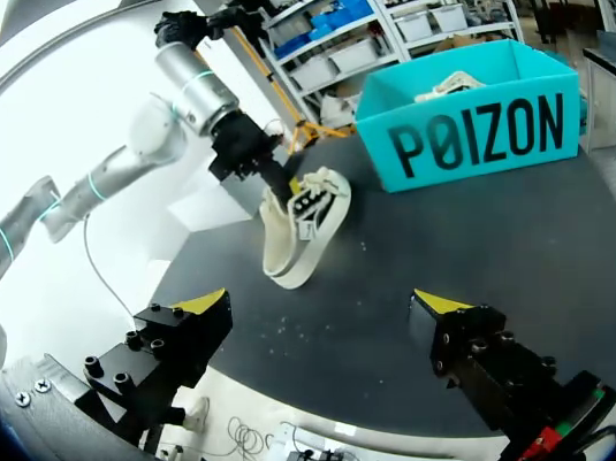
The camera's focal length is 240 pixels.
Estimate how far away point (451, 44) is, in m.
1.263
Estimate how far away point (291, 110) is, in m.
2.282
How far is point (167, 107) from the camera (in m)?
0.317
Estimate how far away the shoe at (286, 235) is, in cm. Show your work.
Physical size ≈ 22.6 cm
Edges: (264, 274), (325, 168)
Size in pixels = √((325 − 264)² + (274 − 168)²) = 122 px
Depth = focal length × physical size ÷ size in pixels = 240 × 22.6 ÷ 122 = 44.5 cm
